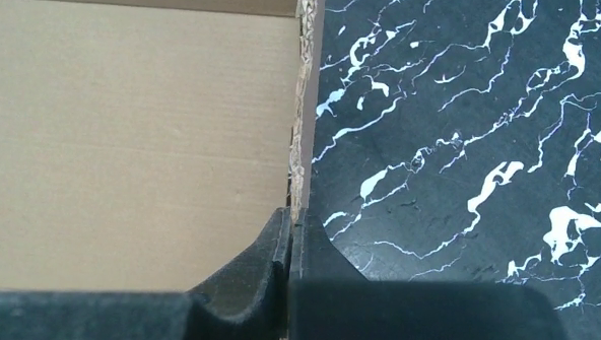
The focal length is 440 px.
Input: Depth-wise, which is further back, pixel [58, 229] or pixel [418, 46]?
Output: pixel [418, 46]
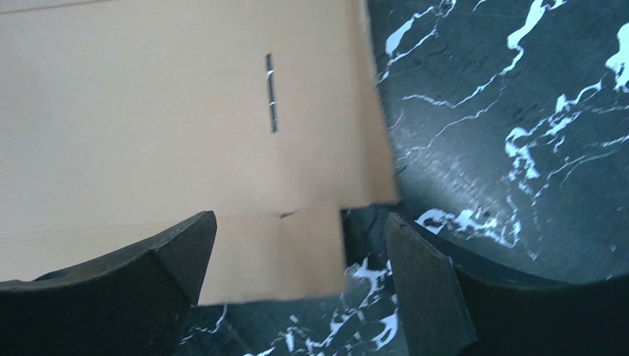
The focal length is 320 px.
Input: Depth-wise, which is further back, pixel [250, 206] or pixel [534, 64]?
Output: pixel [250, 206]
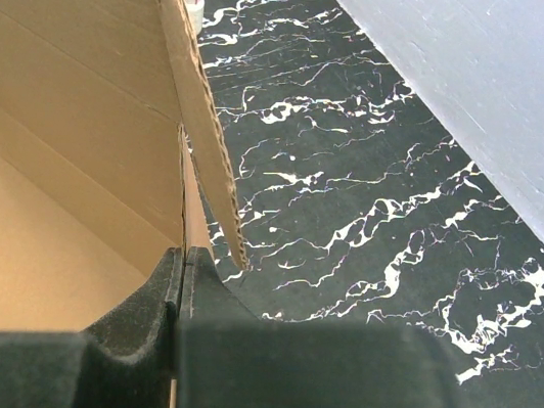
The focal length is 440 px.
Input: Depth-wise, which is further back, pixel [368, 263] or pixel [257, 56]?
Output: pixel [257, 56]
